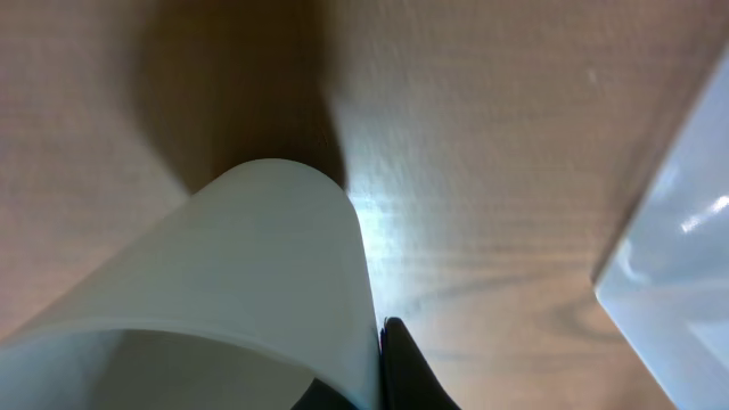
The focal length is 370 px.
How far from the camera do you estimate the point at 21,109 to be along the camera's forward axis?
0.368 ft

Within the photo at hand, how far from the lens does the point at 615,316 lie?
0.226 metres

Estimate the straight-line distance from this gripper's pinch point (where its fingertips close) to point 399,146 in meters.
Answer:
0.072

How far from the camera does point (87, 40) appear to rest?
4.13 inches

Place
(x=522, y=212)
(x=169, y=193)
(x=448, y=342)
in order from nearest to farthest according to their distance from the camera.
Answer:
(x=169, y=193), (x=522, y=212), (x=448, y=342)

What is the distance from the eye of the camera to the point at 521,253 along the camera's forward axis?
0.597ft

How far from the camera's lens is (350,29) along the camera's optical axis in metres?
0.114

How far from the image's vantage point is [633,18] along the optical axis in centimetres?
12.6

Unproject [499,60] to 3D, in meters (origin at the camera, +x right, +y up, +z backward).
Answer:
(0.045, 0.050, -0.127)

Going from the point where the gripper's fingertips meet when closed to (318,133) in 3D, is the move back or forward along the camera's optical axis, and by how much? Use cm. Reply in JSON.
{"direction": "forward", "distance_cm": 3.6}

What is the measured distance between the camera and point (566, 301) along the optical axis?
209mm

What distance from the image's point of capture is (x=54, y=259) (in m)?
0.142

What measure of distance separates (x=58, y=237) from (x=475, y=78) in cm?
16.4

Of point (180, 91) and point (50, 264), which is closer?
point (180, 91)

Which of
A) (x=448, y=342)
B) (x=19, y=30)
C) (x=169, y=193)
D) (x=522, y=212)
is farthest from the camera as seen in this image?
(x=448, y=342)

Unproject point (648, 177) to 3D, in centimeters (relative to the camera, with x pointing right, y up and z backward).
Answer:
(12.8, 1.3, -16.7)

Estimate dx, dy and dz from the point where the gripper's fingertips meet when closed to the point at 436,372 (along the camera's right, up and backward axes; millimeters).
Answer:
(43, -70, -133)

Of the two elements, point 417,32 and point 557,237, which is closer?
point 417,32

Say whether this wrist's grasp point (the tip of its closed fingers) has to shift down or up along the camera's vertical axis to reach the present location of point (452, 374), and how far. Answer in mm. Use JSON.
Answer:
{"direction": "down", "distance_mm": 72}

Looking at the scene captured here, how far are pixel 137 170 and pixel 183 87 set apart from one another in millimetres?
36

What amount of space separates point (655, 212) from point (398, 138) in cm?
14.1

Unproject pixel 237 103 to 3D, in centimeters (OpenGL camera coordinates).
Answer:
(-4.3, 3.4, -12.1)

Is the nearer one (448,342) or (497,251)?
(497,251)

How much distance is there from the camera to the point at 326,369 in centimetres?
6.4

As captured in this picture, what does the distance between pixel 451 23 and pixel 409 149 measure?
0.045 meters

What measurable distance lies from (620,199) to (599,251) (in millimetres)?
32

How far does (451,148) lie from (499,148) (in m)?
0.020
